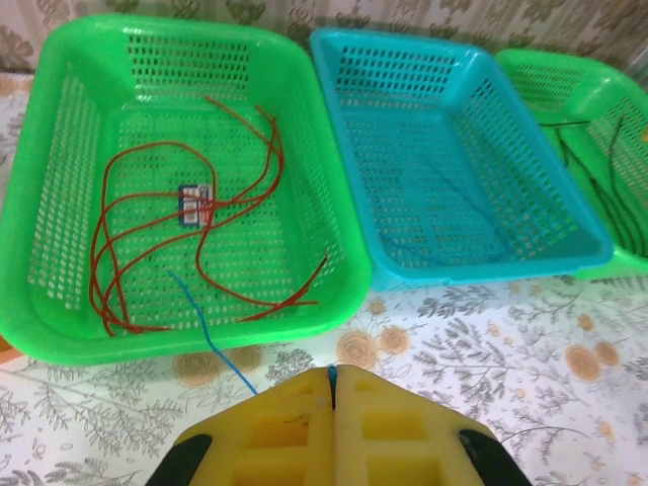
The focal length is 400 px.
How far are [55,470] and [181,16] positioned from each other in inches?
18.84

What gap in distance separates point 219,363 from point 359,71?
1.335 ft

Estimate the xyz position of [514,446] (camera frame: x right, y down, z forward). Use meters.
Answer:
(0.176, 0.190, 0.367)

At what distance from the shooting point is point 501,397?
390 millimetres

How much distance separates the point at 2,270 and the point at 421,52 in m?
0.513

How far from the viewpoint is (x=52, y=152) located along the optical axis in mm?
328

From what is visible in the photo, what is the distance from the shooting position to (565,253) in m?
0.415

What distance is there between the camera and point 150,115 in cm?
47.6

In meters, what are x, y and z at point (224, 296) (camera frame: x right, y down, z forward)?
(-0.099, 0.050, 0.377)

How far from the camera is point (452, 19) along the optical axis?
556mm

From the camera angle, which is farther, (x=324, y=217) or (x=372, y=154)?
(x=372, y=154)

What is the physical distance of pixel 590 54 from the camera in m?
0.667

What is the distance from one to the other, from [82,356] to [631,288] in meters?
0.614

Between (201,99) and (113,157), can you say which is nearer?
(113,157)

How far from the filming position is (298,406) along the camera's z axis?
0.240 feet

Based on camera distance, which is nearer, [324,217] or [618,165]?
[324,217]

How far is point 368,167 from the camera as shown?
516mm

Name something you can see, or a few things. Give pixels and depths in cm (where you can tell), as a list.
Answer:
- red cable (274, 147)
- flowered tabletop (486, 345): 41.8 cm
- thin dark cable (466, 203)
- blue basket (385, 133): 56.0 cm
- blue cable (208, 328)
- small tag (194, 203): 42.1 cm
